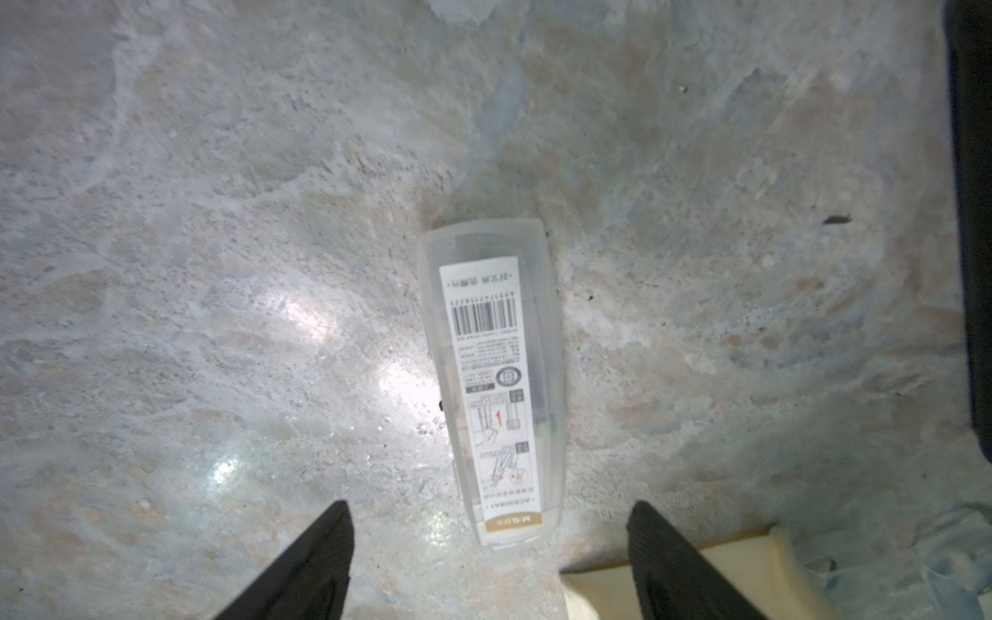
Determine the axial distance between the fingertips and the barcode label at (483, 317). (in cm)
4.2

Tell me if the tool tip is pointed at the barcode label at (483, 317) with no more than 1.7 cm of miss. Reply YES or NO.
NO

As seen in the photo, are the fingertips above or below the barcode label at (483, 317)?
below

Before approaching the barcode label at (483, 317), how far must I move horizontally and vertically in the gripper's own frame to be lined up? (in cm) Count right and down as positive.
(-0.2, -3.5)

